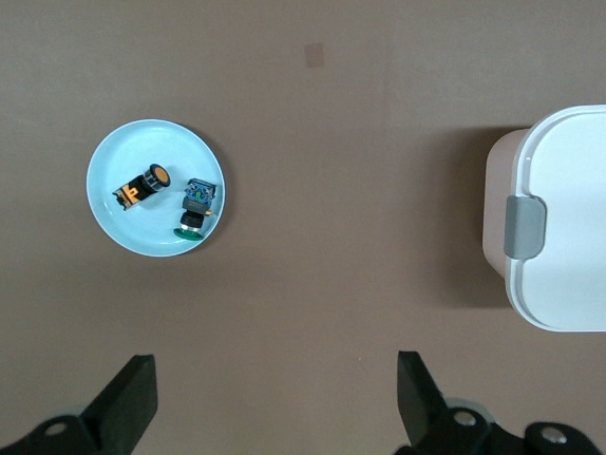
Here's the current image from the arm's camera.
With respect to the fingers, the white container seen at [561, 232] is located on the right.
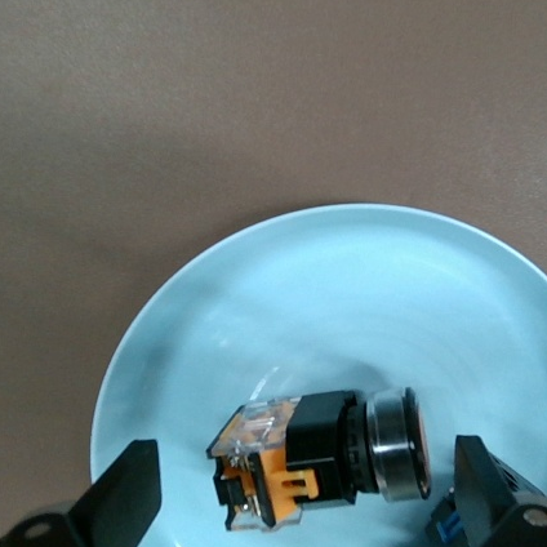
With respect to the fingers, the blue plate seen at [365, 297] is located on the right.
